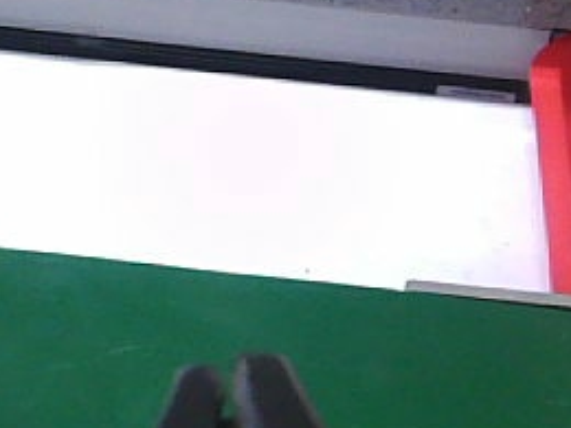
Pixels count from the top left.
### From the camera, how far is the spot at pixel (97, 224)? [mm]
464 mm

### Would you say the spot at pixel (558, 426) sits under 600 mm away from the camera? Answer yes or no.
Yes

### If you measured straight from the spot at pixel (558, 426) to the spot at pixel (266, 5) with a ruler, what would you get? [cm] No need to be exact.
25 cm

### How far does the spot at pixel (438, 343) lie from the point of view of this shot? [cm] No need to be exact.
35 cm

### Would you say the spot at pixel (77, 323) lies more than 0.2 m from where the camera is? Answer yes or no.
Yes

